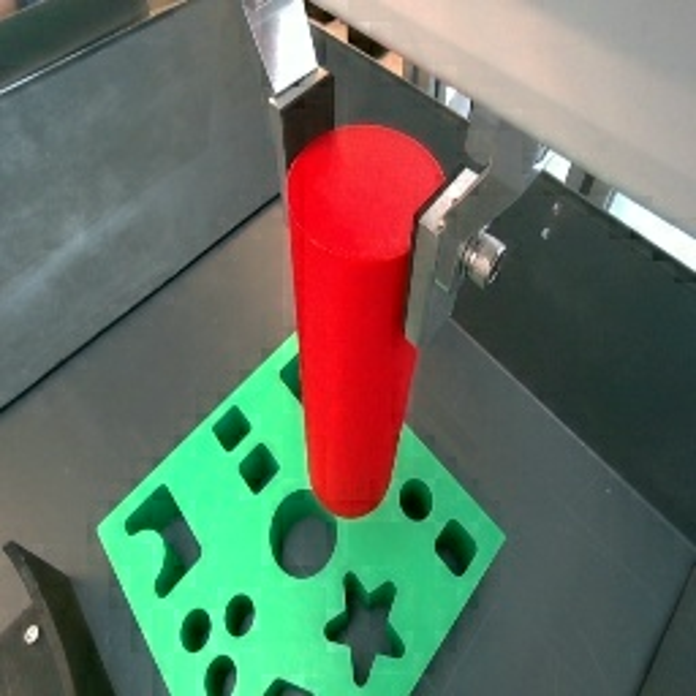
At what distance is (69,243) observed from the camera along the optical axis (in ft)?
1.510

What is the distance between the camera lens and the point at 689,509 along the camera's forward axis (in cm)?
35.2

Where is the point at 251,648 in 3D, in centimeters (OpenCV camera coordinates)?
(-6.1, 15.6, 29.1)

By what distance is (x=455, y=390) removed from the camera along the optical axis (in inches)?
17.19

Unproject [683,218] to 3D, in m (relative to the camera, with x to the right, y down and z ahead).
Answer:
(0.051, -0.014, 0.062)

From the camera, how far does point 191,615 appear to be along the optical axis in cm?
30.6

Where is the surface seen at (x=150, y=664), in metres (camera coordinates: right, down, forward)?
(-0.150, 0.188, 0.332)

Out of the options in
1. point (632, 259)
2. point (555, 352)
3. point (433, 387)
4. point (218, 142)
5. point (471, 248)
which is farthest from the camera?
point (218, 142)

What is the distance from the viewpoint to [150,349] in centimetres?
46.3

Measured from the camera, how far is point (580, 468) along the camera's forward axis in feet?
1.293

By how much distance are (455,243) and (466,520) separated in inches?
10.20

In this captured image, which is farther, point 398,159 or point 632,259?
point 632,259

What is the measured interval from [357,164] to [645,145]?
0.084 metres

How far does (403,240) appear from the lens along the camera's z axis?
0.117 meters

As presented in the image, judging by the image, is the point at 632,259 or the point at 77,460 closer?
the point at 632,259

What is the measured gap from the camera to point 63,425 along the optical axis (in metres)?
0.424

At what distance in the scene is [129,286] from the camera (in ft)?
1.585

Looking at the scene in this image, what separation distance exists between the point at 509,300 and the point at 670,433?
152mm

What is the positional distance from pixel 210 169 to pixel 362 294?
46.6cm

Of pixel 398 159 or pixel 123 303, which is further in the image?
pixel 123 303

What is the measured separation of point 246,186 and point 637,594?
52.0 centimetres

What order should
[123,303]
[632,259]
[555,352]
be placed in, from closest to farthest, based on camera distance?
[632,259], [555,352], [123,303]
